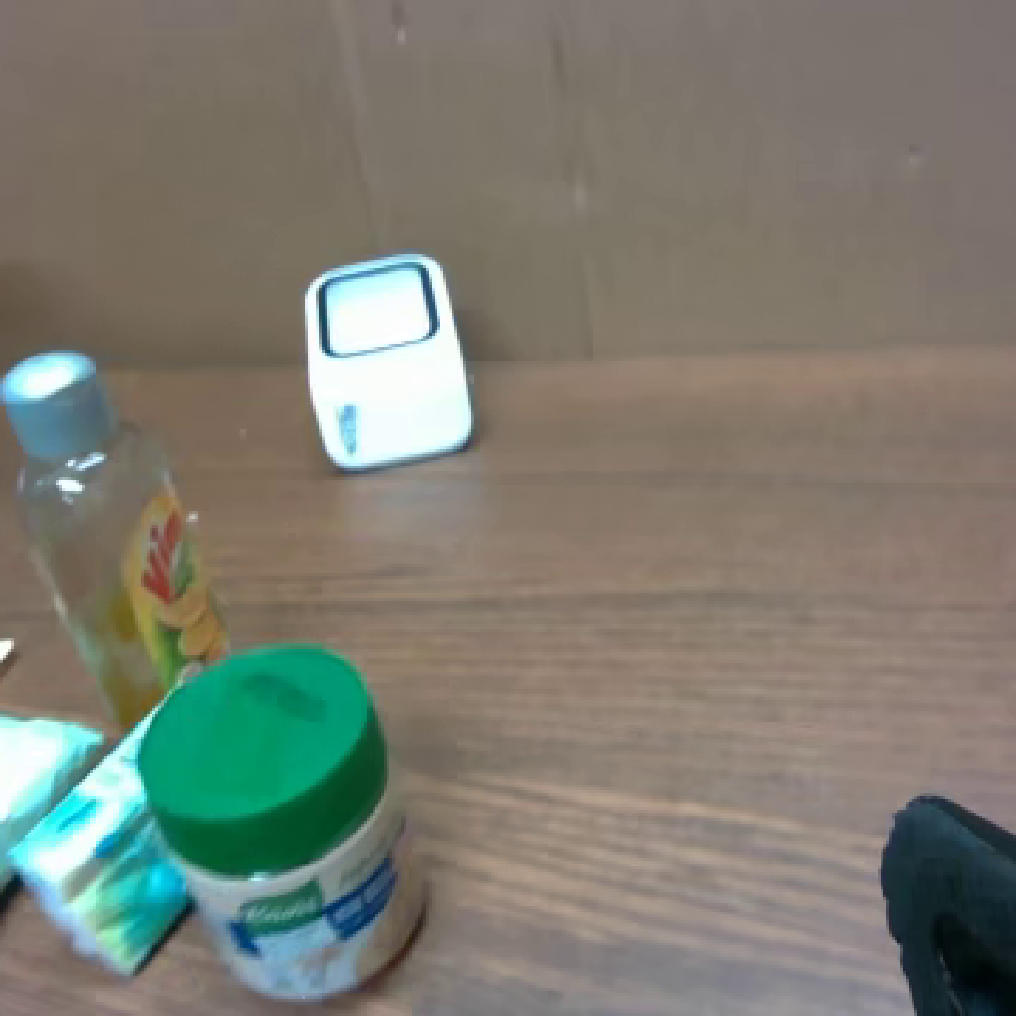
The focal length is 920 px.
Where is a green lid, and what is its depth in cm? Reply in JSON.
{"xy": [261, 752], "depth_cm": 24.2}
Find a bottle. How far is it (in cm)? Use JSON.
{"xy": [108, 531], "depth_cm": 30.1}
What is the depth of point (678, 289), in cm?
59.4
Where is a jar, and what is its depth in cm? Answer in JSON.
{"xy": [277, 814], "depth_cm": 22.6}
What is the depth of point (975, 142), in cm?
49.3
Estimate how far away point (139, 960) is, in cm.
28.5
